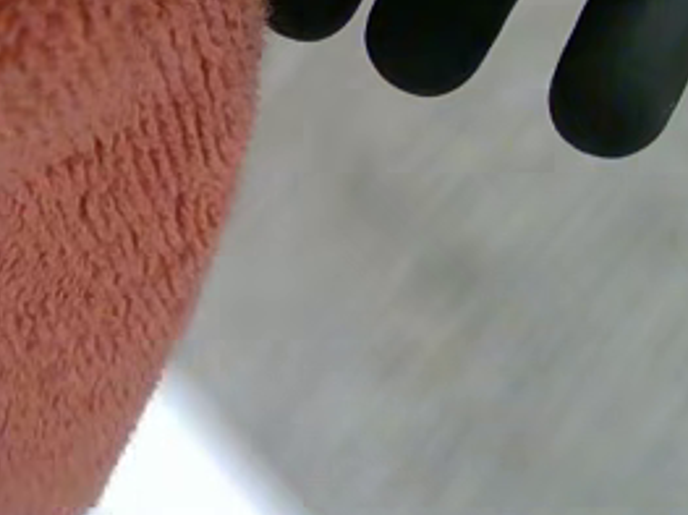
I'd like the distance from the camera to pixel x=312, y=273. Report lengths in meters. That's 0.567 meters.
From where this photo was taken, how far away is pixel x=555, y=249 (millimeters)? About 546 millimeters from the camera.
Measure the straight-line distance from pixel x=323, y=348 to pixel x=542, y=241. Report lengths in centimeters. Roughly 13.2 centimeters in a straight line.
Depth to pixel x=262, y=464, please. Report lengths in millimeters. It's roughly 591 millimeters from the lens.
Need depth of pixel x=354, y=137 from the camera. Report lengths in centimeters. Approximately 54.9 centimeters.
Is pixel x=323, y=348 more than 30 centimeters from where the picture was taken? Yep.
